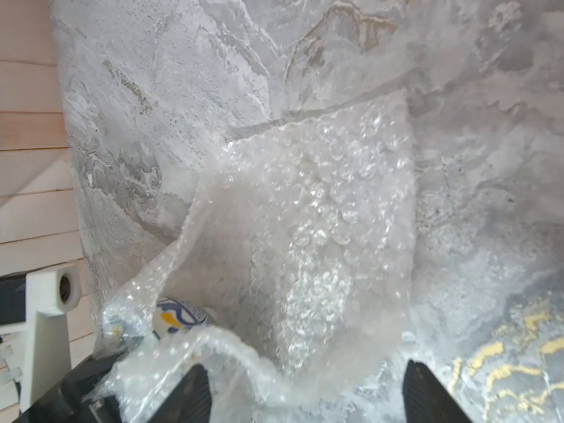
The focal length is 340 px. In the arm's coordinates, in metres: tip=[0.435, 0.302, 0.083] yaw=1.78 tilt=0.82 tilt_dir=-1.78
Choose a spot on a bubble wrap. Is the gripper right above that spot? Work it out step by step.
Bubble wrap: at (291, 251)
Where the gripper would land: (428, 301)
Error right in the image ~ -0.081 m
Error up in the image ~ 0.002 m
Image right, in the arm's axes = (cos(yaw), sin(yaw)) = (cos(1.78), sin(1.78)) = (-0.208, 0.978)
Image up, in the arm's axes = (-sin(yaw), cos(yaw)) = (-0.978, -0.208)
Move = error right * image right + error up * image up = -0.081 * (-0.208, 0.978) + 0.002 * (-0.978, -0.208) = (0.015, -0.080) m
New position = tip + move = (0.435, 0.302) + (0.015, -0.080) = (0.450, 0.222) m
Length of the move = sqrt(0.015**2 + (-0.080)**2) = 0.081 m
Lined up (within 0.02 m)? 0.081 >= 0.02, so no
